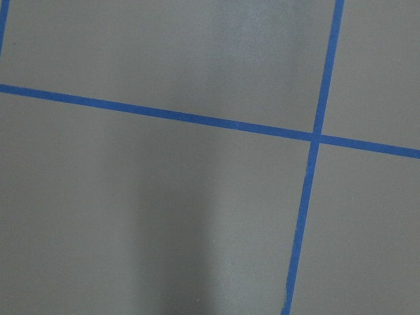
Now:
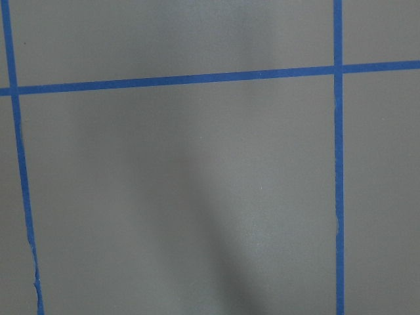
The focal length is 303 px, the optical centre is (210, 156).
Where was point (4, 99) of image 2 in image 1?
out of view
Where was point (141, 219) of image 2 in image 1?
[82, 245]
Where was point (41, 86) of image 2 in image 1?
[18, 86]
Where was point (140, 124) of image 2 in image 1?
[105, 146]
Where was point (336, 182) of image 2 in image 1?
[292, 253]
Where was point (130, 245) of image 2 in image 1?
[64, 270]
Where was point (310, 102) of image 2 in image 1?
[282, 164]
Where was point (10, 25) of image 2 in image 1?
[4, 22]
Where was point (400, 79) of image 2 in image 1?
[377, 162]
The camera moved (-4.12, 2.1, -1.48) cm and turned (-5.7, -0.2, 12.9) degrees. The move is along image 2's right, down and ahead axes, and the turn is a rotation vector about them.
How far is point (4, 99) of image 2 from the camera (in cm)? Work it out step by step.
Match in image 1: out of view, so can't triangulate
Depth ≈ 38.5 cm
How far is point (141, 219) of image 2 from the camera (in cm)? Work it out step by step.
Match in image 1: (82, 245)
Lens distortion: small
Without the rotation = (82, 245) rotated by (5.7, 0.2, -12.9) degrees = (106, 238)
Shift in x = 106 - 141 = -35 px
Pixels from centre = 106 - 210 = -104 px
Depth = (focal length * move right - pixels from centre * move ahead) / shift = (303 * (-4.12) - (-104) * (-1.48)) / (-35) = (-1248.36 - 153.92) / (-35) = -1402.28 / (-35) = 40.1 cm
